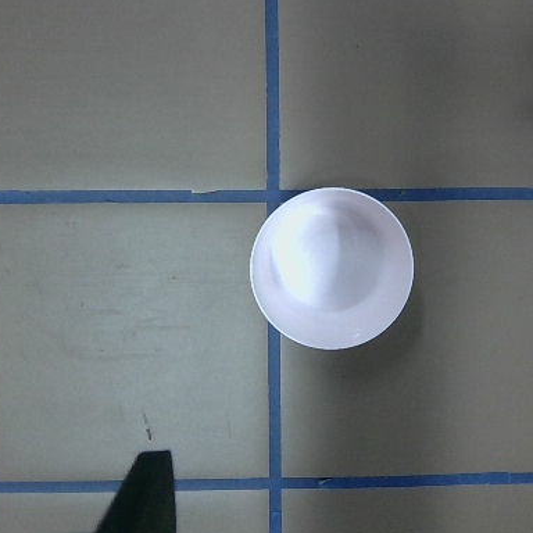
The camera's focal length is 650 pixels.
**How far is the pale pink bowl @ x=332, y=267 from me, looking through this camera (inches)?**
It's about 20.2 in away.

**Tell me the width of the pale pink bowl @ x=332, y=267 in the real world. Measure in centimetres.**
Maybe 12.0 cm.

